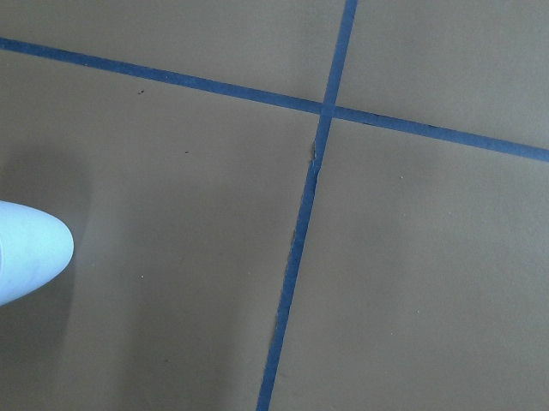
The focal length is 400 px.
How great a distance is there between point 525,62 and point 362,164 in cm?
16.4

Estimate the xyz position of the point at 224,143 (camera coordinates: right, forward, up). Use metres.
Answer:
(-0.044, 0.340, 0.052)

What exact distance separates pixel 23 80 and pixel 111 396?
0.28m

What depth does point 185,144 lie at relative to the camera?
34.0 centimetres

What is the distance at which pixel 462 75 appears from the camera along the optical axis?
0.34 meters

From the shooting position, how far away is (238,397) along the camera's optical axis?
334mm

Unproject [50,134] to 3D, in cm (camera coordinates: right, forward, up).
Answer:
(-19.5, 34.2, 6.0)

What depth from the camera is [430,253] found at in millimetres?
334

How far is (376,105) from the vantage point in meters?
0.34

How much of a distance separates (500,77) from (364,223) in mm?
170

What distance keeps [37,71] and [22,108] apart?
1.36 inches

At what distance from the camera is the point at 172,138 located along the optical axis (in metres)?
0.34

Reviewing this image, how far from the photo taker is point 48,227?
30.2cm

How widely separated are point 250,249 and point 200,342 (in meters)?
0.09

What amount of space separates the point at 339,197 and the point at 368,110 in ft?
0.26

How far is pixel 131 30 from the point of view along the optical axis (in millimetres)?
344

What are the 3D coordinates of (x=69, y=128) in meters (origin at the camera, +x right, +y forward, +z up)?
(-0.178, 0.342, 0.066)

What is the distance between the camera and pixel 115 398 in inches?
13.22
